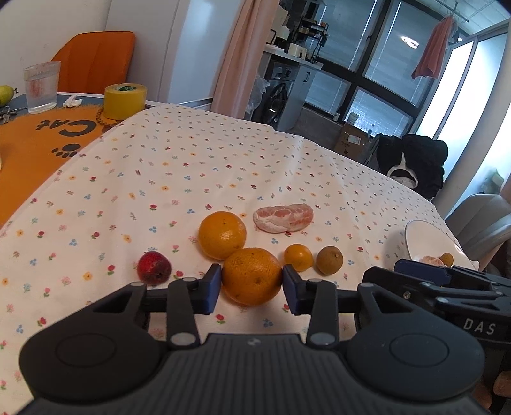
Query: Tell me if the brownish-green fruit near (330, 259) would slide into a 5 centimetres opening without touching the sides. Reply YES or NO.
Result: YES
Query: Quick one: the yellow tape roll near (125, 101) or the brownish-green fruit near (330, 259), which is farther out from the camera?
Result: the yellow tape roll
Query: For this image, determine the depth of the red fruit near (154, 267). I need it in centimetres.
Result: 14.9 centimetres
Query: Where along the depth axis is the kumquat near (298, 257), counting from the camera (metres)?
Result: 0.201 metres
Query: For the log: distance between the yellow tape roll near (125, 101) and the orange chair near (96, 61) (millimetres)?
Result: 703 millimetres
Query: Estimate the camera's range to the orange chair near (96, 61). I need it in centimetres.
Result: 66.3 centimetres
